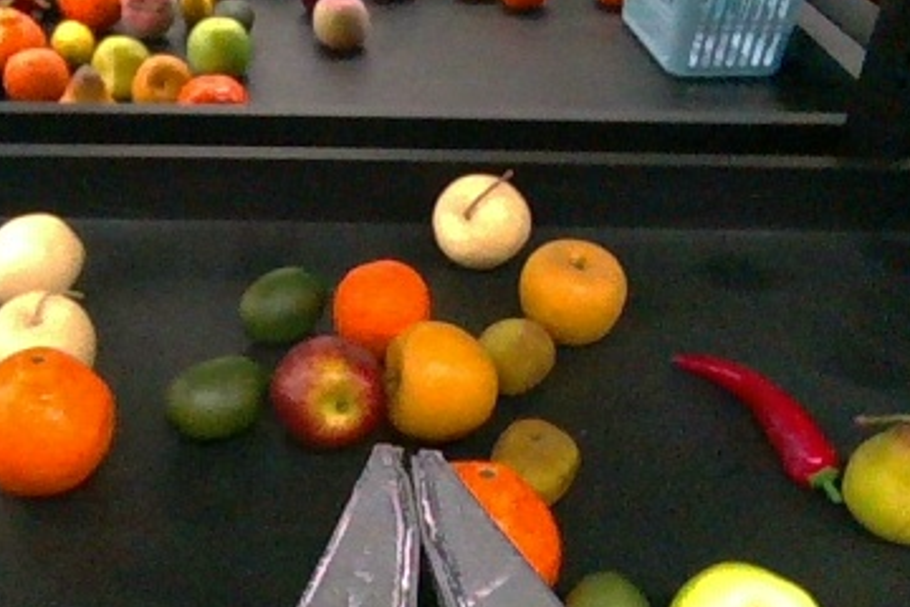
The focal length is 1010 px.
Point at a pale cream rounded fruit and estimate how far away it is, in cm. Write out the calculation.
Location: (481, 216)
Edge pixels: (447, 255), (515, 187)
Apparent size = √((515 - 447)² + (255 - 187)²) = 96 px
Actual size ≈ 8.6 cm
Depth = focal length · actual size / apparent size = 1010 · 8.6 / 96 = 90.5 cm
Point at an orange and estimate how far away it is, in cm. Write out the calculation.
Location: (44, 410)
Edge pixels: (42, 347), (42, 494)
Apparent size = 494 - 347 = 147 px
Actual size ≈ 9.5 cm
Depth = focal length · actual size / apparent size = 1010 · 9.5 / 147 = 65.3 cm
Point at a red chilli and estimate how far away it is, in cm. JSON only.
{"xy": [807, 456], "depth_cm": 68.1}
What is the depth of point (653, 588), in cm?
61.9
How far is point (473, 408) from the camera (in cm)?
70.0
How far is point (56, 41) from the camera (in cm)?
138.5
